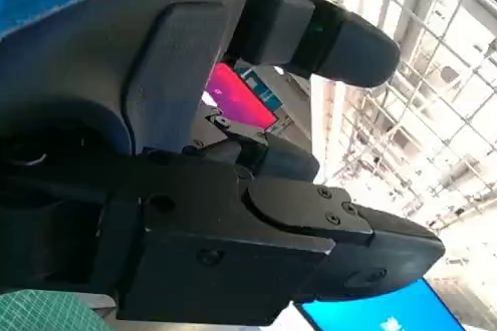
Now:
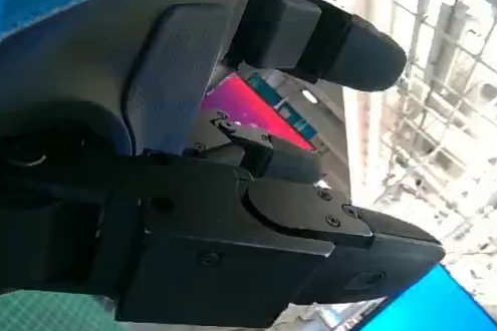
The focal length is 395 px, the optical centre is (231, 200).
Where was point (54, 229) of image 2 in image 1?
on the gripper
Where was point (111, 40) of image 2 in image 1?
on the gripper
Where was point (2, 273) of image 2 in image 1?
on the gripper
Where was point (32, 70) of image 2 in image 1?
on the gripper
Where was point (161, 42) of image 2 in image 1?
on the gripper
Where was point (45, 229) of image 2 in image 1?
on the gripper
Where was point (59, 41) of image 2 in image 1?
on the gripper
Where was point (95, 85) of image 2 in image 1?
on the gripper
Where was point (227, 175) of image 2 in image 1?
on the gripper
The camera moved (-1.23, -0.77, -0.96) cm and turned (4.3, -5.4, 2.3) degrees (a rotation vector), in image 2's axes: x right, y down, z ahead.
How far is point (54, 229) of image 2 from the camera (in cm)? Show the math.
Match in image 1: it moves with the camera, so can't triangulate
Depth by eye ≈ 5.8 cm
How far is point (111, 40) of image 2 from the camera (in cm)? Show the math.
Match in image 1: it moves with the camera, so can't triangulate
Depth by eye ≈ 5.9 cm
